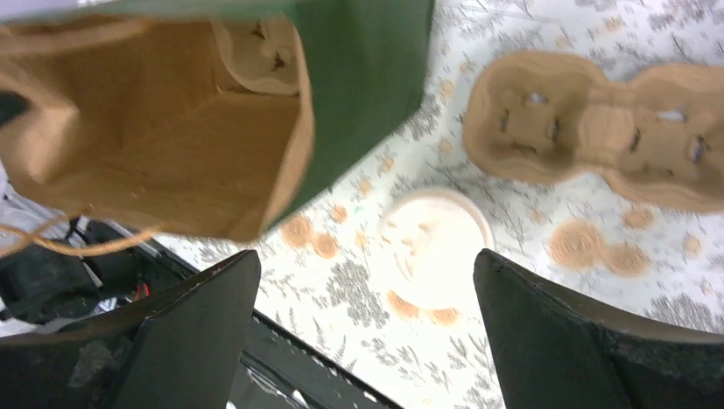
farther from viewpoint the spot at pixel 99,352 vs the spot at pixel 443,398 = The spot at pixel 443,398.
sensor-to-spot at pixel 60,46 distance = 24.3 centimetres.
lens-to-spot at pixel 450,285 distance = 26.8 centimetres.
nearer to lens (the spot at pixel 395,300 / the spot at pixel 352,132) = The spot at pixel 352,132.
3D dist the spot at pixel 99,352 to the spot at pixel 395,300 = 35.9 centimetres.
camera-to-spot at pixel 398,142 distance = 39.9 centimetres.
